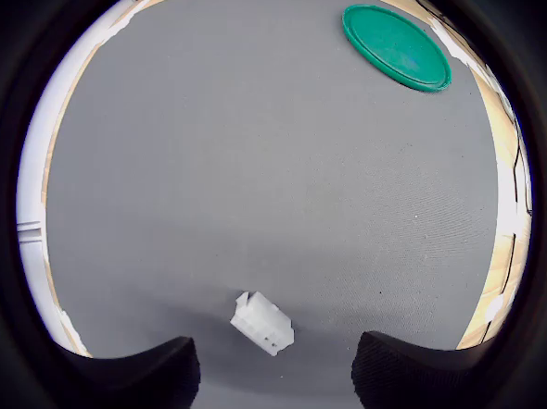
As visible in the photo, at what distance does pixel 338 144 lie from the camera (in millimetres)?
114

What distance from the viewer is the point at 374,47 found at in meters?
0.110

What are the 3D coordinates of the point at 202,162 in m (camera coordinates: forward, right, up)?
(0.119, -0.033, 0.020)

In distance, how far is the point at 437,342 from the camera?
10.5 cm

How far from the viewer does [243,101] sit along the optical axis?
0.118 metres

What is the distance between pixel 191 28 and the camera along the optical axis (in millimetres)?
123

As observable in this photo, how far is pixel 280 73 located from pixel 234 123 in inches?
1.41

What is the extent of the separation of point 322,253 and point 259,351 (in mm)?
62

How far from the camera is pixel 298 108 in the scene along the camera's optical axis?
0.381ft

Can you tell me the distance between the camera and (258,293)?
0.365 feet

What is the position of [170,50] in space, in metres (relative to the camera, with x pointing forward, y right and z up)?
(0.124, -0.068, 0.102)

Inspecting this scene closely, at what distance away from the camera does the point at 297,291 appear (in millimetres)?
114

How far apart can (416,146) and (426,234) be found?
0.045 metres

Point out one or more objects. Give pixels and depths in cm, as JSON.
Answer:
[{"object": "green lid", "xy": [398, 47], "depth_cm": 10.9}, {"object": "white terminal", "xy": [262, 323], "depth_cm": 9.1}]

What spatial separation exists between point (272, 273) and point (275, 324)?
0.026 m
